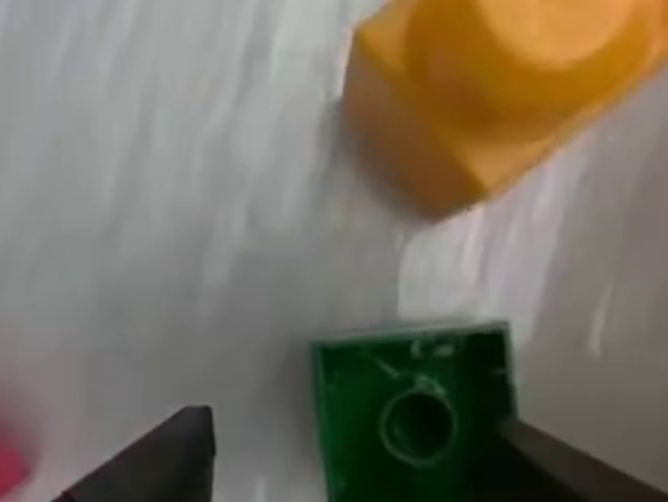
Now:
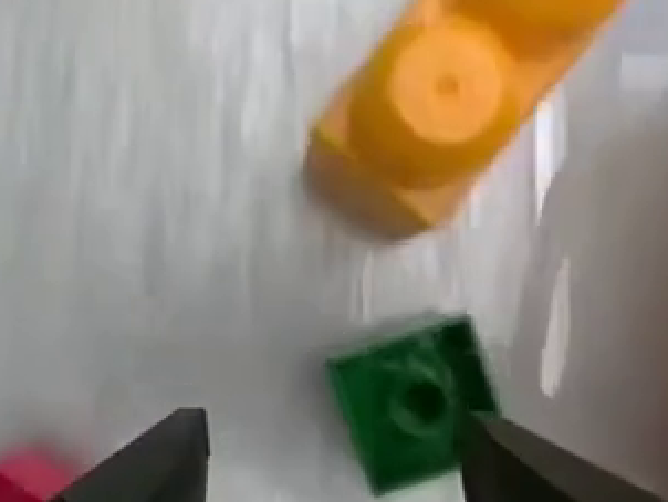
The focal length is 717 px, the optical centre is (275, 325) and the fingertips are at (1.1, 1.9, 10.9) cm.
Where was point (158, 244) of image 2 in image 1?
[138, 171]
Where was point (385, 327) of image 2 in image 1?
[396, 319]
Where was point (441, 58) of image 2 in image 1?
out of view
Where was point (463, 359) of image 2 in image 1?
[488, 379]
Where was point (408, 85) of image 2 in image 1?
out of view
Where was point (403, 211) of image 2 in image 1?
[455, 171]
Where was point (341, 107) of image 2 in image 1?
[403, 3]
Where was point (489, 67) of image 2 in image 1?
out of view
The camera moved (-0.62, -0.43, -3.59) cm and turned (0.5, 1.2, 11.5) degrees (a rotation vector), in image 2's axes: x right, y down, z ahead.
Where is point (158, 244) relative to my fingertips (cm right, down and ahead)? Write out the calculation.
In image 1: (138, 171)
Lens distortion: small
With the camera's turn undone = (138, 171) rotated by (-0.5, -1.2, -11.5) degrees = (95, 209)
Shift in x = 95 − 158 = -63 px
Pixels from centre = 95 − 275 = -180 px
Depth = (focal length × move right − pixels from centre × move ahead) ÷ shift = (717 × (-0.62) − (-180) × (-3.59)) ÷ (-63) = (-444.54 − 646.2) ÷ (-63) = -1090.74 ÷ (-63) = 17.3 cm
Right of the camera = (x − centre x) × depth ÷ focal length = (158 − 275) × 17.3 ÷ 717 = -2.8 cm
Down from the camera = (y − centre y) × depth ÷ focal length = (244 − 325) × 17.3 ÷ 717 = -2.0 cm
Offset = (right, down, depth) − fingertips = (-2.8, -2.0, 17.3) − (1.1, 1.9, 10.9) = (-3.9, -3.9, 6.4) cm
Would the fingertips close on that exact spot? no
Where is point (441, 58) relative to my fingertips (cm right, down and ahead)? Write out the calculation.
In image 1: out of view, so can't triangulate
Estimated depth ≈ 11.9 cm
Right of the camera = (x − centre x) × depth ÷ focal length = (441 − 275) × 11.9 ÷ 717 = 2.8 cm
Down from the camera = (y − centre y) × depth ÷ focal length = (58 − 325) × 11.9 ÷ 717 = -4.4 cm
Offset = (right, down, depth) − fingertips = (2.8, -4.4, 11.9) − (1.1, 1.9, 10.9) = (1.7, -6.3, 1.0) cm
Would the fingertips close on that exact spot? no
